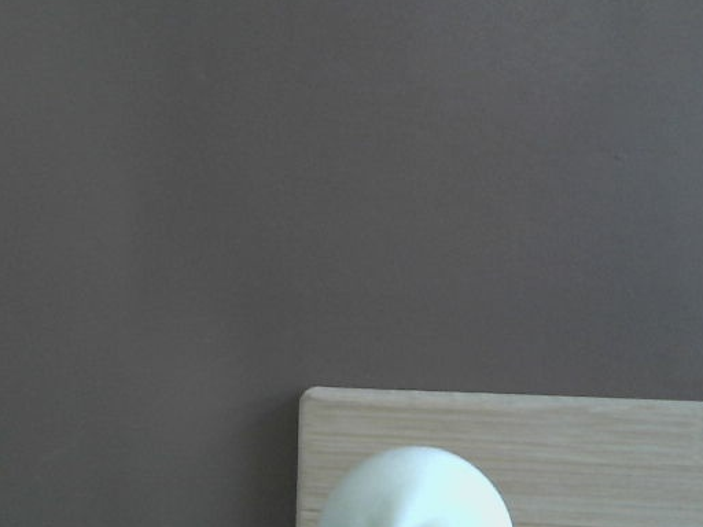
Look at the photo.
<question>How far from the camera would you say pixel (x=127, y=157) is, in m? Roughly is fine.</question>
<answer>0.26 meters</answer>
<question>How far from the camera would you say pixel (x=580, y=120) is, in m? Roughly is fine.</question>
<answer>0.24 meters</answer>
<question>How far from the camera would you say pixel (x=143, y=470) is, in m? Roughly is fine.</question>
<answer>0.25 meters</answer>
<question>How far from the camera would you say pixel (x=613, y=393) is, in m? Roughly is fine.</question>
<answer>0.23 meters</answer>
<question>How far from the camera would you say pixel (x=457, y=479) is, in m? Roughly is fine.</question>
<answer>0.16 meters</answer>
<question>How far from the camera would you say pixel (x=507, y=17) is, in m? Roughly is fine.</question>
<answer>0.24 meters</answer>
